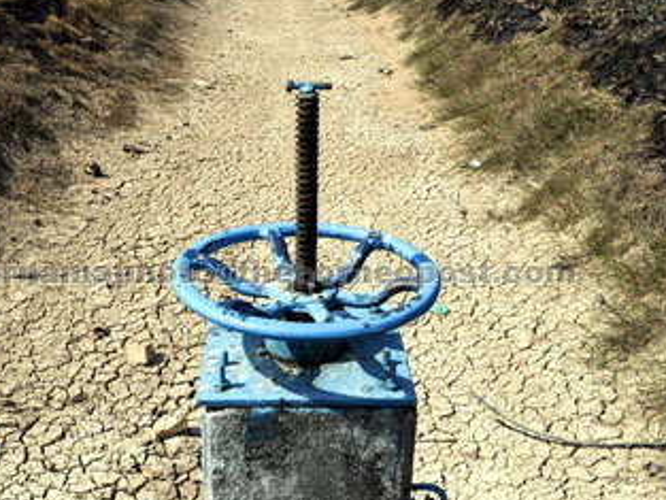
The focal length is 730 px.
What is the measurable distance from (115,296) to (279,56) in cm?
1046

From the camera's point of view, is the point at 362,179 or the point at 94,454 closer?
the point at 94,454

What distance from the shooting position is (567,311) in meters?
6.14

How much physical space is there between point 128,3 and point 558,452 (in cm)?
1504

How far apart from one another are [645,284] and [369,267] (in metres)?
2.42

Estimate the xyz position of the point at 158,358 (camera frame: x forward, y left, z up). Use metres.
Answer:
(5.64, 1.38, -0.86)

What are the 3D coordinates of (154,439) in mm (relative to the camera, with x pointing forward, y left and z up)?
(4808, 1211, -1280)

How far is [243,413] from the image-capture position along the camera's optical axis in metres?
1.86

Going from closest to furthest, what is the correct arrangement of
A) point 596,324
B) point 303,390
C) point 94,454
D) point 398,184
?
point 303,390 < point 94,454 < point 596,324 < point 398,184

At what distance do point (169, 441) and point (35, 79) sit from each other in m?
7.51

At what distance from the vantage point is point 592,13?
12.0 metres

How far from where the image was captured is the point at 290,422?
1883 mm

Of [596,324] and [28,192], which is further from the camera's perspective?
[28,192]

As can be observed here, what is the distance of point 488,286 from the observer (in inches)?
265

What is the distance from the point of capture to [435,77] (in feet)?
41.8

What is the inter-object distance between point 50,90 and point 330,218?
16.4ft

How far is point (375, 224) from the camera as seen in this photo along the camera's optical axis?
803cm

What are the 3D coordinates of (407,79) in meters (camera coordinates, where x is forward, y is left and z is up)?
(13.43, -1.31, 3.06)

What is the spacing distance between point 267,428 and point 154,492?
2.88 m

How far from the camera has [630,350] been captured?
5394mm

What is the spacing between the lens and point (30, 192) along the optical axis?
26.0ft

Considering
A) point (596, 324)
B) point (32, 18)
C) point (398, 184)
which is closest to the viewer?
point (596, 324)

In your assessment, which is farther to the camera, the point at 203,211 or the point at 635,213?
the point at 203,211
